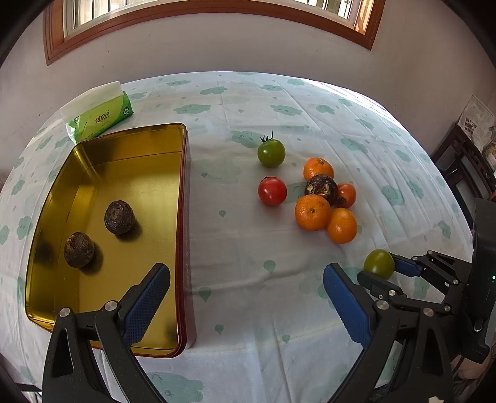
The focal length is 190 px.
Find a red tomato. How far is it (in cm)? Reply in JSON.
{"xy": [272, 192], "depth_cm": 19.5}
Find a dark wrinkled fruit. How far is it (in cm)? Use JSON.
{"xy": [119, 216], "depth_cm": 15.9}
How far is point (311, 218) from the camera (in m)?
0.180
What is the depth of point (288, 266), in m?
0.176
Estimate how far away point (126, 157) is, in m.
0.226
